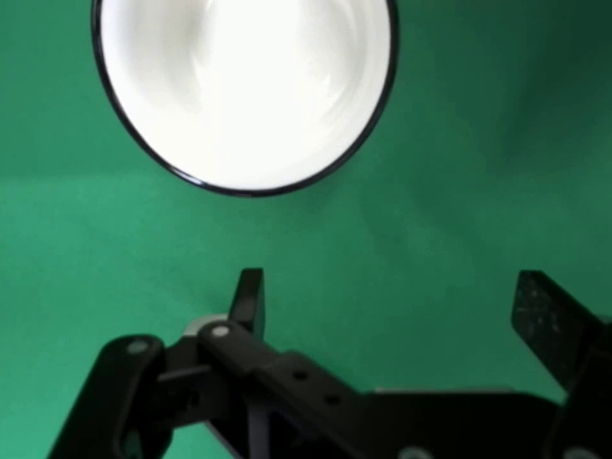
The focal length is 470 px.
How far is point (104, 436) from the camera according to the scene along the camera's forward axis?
81 millimetres

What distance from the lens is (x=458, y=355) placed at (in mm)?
300

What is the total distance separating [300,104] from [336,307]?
0.13 meters

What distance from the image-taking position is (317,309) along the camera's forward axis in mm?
291

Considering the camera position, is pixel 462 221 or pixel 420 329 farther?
pixel 420 329

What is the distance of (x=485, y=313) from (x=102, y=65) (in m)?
0.24

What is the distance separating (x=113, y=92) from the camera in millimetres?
159

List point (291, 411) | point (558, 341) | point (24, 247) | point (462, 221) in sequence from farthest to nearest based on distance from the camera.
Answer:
point (24, 247) > point (462, 221) > point (558, 341) > point (291, 411)

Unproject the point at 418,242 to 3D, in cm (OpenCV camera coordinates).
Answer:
(6.4, 0.8, 26.8)

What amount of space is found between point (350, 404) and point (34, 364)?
1.036 ft

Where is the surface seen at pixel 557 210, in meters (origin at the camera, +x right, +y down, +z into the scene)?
(0.137, -0.010, 0.255)

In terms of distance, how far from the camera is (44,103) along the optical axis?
247 mm

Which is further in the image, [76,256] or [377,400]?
[76,256]

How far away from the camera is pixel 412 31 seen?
0.22 meters

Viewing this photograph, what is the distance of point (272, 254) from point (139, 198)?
82mm

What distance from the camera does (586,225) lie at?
0.845 ft

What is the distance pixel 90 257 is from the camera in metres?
0.28

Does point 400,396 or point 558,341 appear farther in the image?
point 558,341

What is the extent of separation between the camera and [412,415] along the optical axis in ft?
0.28

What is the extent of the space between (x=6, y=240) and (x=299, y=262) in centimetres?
17.8

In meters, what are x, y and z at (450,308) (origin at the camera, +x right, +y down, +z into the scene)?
(0.088, 0.048, 0.285)

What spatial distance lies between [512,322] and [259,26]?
0.542ft

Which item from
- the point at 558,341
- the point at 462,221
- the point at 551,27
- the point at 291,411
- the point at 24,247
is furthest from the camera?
the point at 24,247
